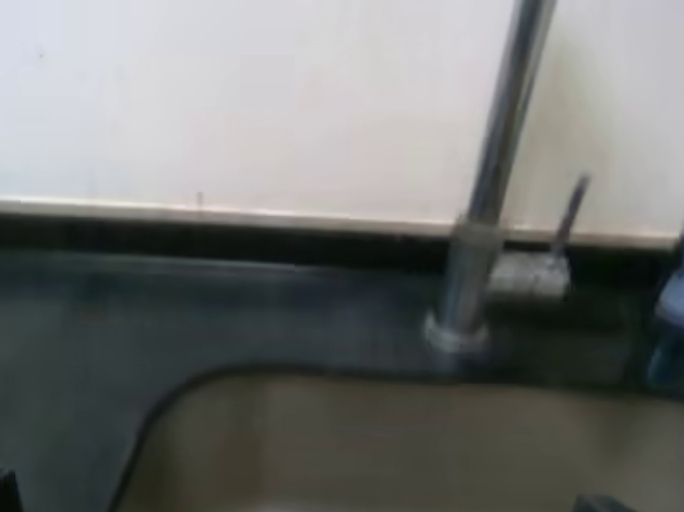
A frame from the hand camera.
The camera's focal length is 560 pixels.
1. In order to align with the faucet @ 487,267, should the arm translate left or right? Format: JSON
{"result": "right"}
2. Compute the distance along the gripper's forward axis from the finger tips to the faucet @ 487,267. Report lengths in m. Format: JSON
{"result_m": 0.272}
